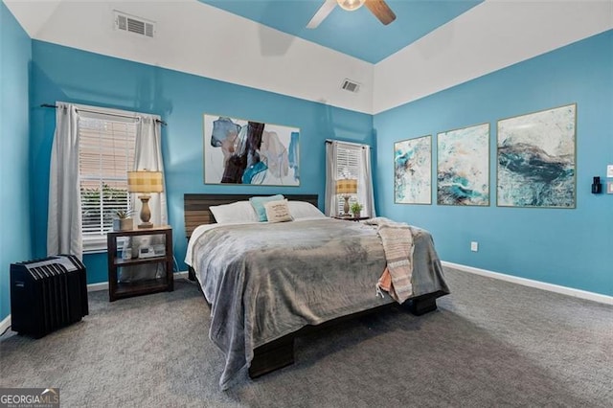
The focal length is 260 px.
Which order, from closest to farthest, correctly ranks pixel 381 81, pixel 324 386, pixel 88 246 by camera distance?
pixel 324 386 → pixel 88 246 → pixel 381 81

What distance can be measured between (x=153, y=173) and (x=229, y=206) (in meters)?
0.97

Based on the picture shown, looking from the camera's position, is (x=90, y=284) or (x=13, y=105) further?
(x=90, y=284)

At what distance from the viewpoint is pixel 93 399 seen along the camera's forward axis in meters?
1.39

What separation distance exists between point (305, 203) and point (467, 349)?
266cm

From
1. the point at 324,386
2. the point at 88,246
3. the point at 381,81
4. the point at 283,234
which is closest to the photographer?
the point at 324,386

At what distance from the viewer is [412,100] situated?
4.62 meters

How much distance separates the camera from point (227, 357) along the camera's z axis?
1.52 metres

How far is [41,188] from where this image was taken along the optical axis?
2826 mm

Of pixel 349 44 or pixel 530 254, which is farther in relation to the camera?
pixel 349 44

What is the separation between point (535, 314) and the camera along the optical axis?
7.98 feet

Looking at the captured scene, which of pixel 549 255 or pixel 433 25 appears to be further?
pixel 433 25

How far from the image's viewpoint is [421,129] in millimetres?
4484

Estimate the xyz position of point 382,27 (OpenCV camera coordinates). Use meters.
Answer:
(1.14, -2.65, 3.94)

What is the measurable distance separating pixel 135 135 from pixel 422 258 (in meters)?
3.58

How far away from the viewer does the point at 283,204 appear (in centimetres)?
352

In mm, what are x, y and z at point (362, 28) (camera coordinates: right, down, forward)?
(845, -2652, 3969)

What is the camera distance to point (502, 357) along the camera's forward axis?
69.6 inches

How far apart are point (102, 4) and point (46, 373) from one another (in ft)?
11.7

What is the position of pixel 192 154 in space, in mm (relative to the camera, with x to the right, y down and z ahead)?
(-1560, -678, 3615)

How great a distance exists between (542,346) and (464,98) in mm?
3338

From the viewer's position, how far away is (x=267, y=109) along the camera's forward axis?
416 cm

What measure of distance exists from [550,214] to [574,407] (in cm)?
247
